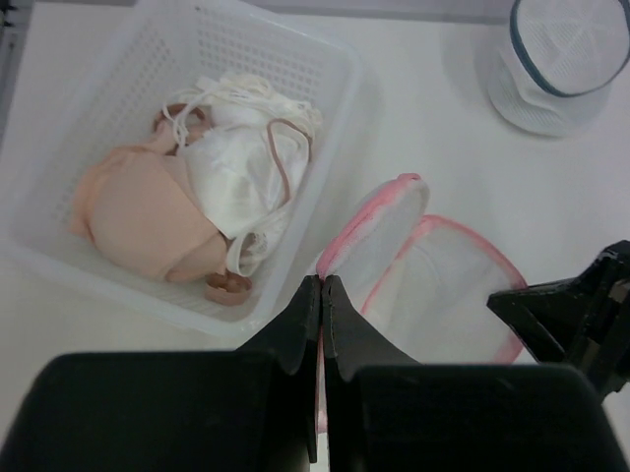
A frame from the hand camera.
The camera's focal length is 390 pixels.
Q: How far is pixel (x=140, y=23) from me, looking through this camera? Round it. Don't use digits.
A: forty-two centimetres
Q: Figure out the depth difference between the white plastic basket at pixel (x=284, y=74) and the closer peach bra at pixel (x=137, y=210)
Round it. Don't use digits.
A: ten centimetres
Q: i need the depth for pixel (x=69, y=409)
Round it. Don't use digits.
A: three centimetres
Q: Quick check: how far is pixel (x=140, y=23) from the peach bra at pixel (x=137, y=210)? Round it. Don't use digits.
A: twenty-two centimetres
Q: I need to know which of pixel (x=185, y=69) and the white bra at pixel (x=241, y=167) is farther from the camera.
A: pixel (x=185, y=69)
